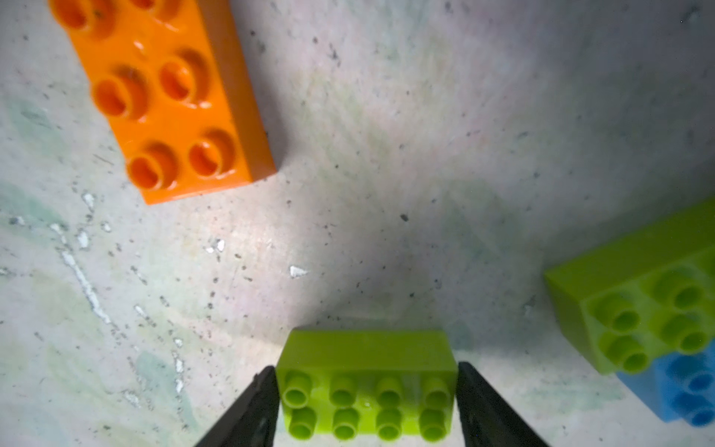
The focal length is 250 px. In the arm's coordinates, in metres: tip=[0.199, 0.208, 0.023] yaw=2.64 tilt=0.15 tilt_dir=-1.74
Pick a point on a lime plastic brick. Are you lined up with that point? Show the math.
Lime plastic brick: at (361, 382)
Where the gripper would land: (362, 374)
Error right in the image ≈ 0.001 m
Error up in the image ≈ 0.005 m (as if seen from straight overhead; perspective puts the point's pixel below the landing spot)
Image right, in the arm's axes = (cos(yaw), sin(yaw)) = (cos(2.64), sin(2.64)) = (-0.877, 0.481)
Image up, in the arm's axes = (-sin(yaw), cos(yaw)) = (-0.481, -0.877)
Move = error right × image right + error up × image up = 0.001 × (-0.877, 0.481) + 0.005 × (-0.481, -0.877) = (-0.003, -0.004) m
Goal = tip + move = (0.199, 0.208) + (-0.003, -0.004) = (0.196, 0.204) m
Length of the move = √((-0.003)² + (-0.004)²) = 0.005 m
Lined up (within 0.02 m)? 0.005 < 0.02, so yes
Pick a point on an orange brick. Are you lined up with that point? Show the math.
Orange brick: at (160, 53)
Where the gripper would land: (362, 374)
Error right in the image ≈ -0.046 m
Error up in the image ≈ 0.096 m
Image right, in the arm's axes = (cos(yaw), sin(yaw)) = (cos(2.64), sin(2.64)) = (-0.877, 0.481)
Image up, in the arm's axes = (-sin(yaw), cos(yaw)) = (-0.481, -0.877)
Move = error right × image right + error up × image up = -0.046 × (-0.877, 0.481) + 0.096 × (-0.481, -0.877) = (-0.006, -0.106) m
Goal = tip + move = (0.199, 0.208) + (-0.006, -0.106) = (0.193, 0.102) m
Length of the move = √((-0.006)² + (-0.106)²) = 0.106 m
Lined up (within 0.02 m)? 0.106 ≥ 0.02, so no
